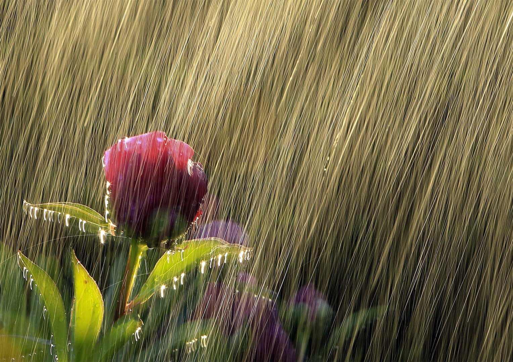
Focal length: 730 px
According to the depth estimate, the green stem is 32 cm from the camera.
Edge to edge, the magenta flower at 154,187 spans 5 cm.
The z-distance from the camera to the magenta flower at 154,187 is 32 cm.
